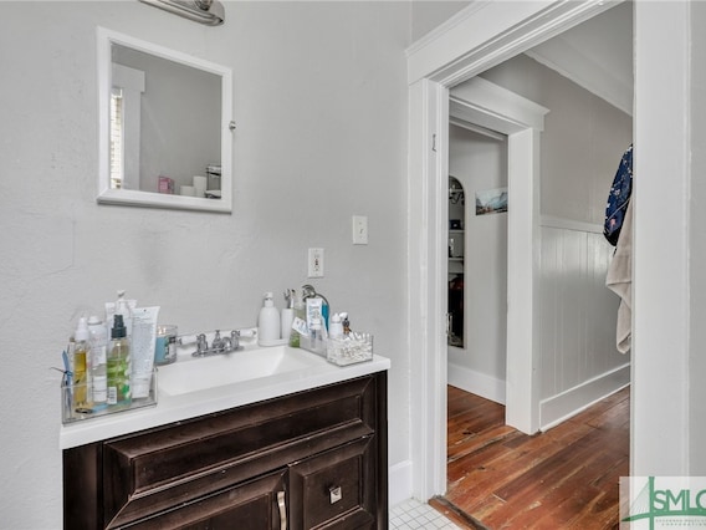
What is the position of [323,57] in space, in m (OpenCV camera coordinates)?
(-0.12, -0.85, 1.51)

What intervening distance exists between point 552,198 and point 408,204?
129cm

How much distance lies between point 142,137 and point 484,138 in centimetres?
258

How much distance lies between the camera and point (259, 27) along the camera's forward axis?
1.34 meters

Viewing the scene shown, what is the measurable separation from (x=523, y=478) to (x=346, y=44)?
225 cm

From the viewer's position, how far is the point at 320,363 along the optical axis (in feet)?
3.72

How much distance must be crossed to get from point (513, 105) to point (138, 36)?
193 cm

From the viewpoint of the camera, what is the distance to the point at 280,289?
140 centimetres

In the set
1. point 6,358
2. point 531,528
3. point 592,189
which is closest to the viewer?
point 6,358

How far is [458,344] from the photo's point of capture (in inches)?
130

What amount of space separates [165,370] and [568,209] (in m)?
2.64

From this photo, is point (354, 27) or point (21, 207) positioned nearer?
point (21, 207)

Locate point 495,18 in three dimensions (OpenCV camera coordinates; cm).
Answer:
(51, -89, 134)

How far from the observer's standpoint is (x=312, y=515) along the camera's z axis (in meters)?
1.02

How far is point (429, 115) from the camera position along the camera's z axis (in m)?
1.68

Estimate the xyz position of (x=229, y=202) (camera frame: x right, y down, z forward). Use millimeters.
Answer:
(-422, -214, 1253)

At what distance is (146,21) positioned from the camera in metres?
1.13

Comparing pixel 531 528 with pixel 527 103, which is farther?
pixel 527 103

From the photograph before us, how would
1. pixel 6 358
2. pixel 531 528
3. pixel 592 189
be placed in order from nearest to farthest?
1. pixel 6 358
2. pixel 531 528
3. pixel 592 189

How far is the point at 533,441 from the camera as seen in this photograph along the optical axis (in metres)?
2.29

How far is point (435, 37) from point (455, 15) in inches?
4.7

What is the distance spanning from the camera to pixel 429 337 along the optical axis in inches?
66.5

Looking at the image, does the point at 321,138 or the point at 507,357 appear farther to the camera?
the point at 507,357
